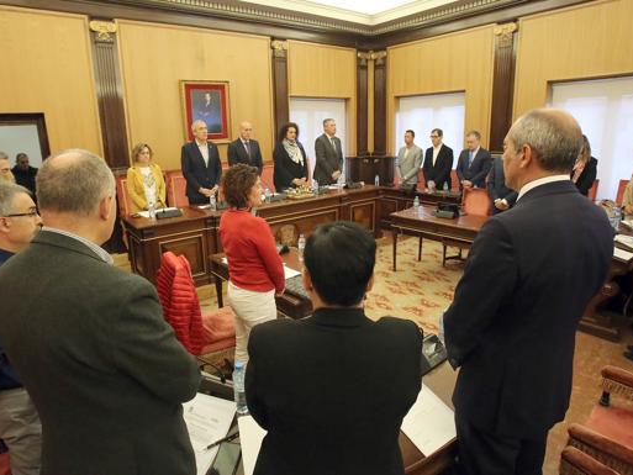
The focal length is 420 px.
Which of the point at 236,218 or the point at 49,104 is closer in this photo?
the point at 236,218

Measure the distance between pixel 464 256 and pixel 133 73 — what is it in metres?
5.31

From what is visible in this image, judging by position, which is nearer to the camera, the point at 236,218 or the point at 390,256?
the point at 236,218

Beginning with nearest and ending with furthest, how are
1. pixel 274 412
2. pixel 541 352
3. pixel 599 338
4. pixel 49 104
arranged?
1. pixel 274 412
2. pixel 541 352
3. pixel 599 338
4. pixel 49 104

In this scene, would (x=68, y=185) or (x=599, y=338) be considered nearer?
(x=68, y=185)

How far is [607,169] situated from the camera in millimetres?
5798

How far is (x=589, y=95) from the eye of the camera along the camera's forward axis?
5846 mm

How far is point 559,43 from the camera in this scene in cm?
582

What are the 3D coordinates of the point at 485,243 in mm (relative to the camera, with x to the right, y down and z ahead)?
(500, 18, 1245)

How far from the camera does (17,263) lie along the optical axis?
105 centimetres

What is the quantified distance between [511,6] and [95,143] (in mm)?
6211

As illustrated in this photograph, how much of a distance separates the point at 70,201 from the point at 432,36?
7532mm

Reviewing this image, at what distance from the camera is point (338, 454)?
0.95 metres

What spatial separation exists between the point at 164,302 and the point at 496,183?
4.00 m

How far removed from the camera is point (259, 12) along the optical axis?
6698 mm

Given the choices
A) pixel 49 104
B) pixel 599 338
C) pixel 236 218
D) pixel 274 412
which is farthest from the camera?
pixel 49 104

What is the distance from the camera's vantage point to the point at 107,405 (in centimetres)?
103

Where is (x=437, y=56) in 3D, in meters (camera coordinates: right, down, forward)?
(2.09, -3.13, 7.29)

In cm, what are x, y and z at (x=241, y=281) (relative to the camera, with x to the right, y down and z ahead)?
(-43, 25, 242)

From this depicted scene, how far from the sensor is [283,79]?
23.9 feet

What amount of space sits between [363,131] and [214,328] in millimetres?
6436

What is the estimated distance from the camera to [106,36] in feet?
18.4

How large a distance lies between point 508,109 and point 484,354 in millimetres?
6177
